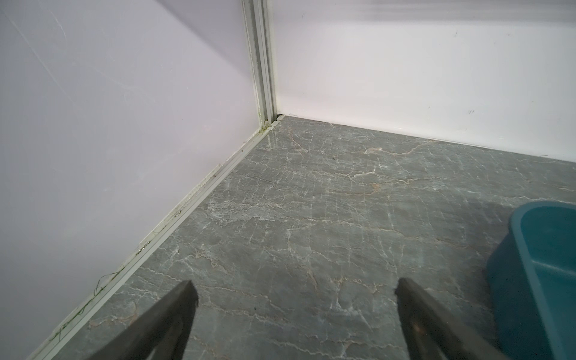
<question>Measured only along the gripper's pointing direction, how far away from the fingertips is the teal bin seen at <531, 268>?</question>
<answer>1.2 in</answer>
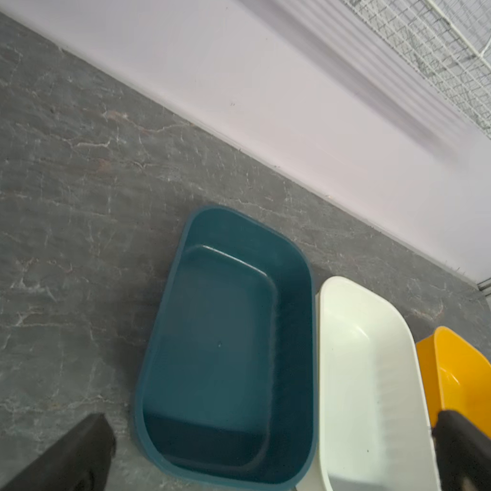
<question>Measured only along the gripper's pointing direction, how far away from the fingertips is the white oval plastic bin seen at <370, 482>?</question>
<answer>6.2 in</answer>
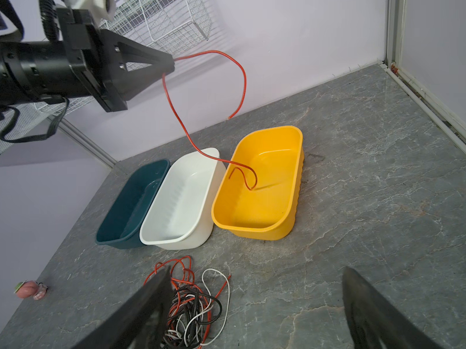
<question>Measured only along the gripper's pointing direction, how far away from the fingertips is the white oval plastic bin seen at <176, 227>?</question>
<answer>12.2 in</answer>
